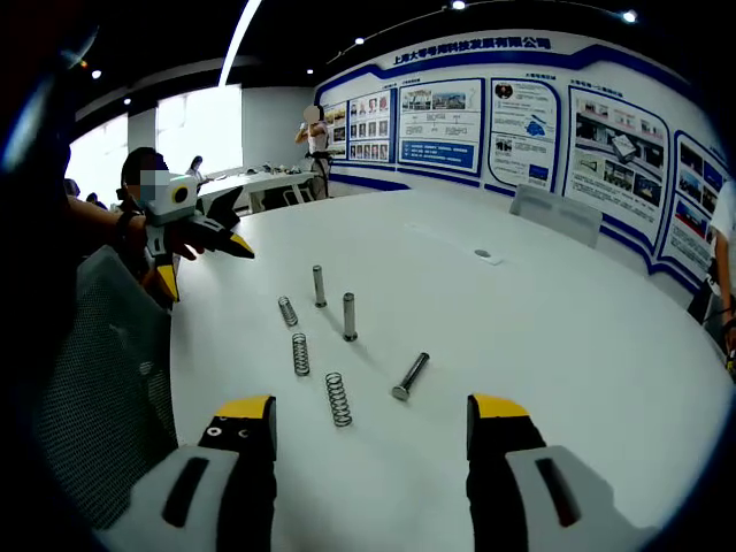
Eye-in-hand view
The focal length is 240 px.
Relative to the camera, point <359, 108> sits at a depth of 2.87 m.
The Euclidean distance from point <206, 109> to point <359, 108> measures 2.65 m.
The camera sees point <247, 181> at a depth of 2.02 m.
